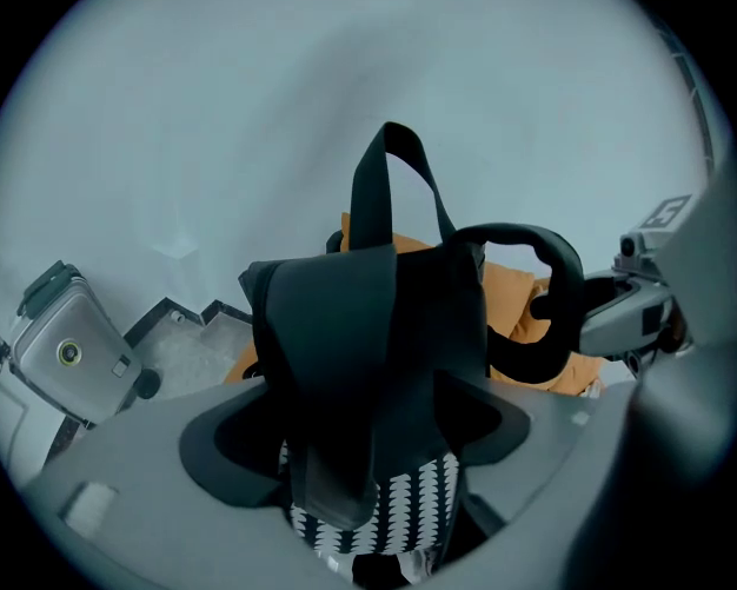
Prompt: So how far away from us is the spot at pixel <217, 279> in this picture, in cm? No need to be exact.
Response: 70

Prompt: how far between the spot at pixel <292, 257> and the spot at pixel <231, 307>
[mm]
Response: 555

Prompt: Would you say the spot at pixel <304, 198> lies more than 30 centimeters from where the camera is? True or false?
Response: true

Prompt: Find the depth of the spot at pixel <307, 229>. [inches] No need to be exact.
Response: 21

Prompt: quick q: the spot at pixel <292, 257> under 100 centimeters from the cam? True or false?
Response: true

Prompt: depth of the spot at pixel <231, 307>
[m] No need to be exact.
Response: 0.81

